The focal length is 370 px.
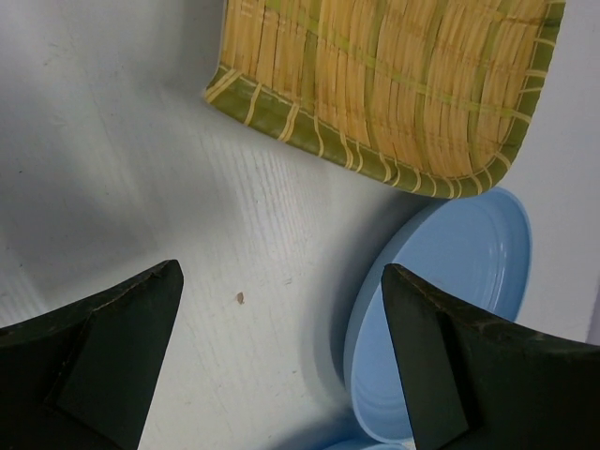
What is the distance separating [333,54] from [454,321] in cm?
12.5

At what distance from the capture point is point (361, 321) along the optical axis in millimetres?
215

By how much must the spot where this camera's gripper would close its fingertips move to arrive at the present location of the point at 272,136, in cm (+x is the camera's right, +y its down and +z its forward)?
(-0.2, -5.2, -1.0)

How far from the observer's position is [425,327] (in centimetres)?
10.0

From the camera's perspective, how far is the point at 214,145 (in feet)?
0.535

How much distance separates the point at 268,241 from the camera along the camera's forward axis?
0.633 feet

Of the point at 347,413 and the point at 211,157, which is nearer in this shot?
the point at 211,157

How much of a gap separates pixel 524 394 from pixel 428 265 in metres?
0.221

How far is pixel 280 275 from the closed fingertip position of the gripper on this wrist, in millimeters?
54

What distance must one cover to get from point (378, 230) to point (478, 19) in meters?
0.138

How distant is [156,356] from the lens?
12.6 cm

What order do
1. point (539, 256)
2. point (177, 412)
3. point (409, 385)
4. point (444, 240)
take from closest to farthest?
point (409, 385), point (177, 412), point (444, 240), point (539, 256)

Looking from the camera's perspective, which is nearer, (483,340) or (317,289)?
(483,340)

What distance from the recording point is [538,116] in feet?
0.996

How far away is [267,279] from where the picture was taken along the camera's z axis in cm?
19.9

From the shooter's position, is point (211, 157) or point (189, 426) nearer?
point (211, 157)

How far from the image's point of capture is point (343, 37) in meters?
0.164

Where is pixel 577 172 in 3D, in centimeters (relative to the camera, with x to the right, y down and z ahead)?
(29.5, -5.7, 37.6)

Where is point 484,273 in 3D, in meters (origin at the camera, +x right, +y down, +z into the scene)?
(0.164, 0.038, 0.313)

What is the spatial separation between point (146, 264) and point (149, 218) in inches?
0.82

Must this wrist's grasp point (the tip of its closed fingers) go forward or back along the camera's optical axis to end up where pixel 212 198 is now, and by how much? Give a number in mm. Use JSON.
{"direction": "forward", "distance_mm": 20}

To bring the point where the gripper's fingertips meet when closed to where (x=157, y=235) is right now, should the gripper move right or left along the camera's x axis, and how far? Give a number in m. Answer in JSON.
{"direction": "left", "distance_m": 0.054}

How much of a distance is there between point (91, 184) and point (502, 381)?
145 mm

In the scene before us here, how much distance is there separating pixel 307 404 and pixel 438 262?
0.139m

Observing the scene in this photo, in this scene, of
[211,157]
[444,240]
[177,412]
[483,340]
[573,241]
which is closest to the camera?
[483,340]

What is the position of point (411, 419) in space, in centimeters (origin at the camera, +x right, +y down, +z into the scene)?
(3.7, 5.9, 11.3)

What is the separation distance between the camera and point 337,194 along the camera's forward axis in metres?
0.209
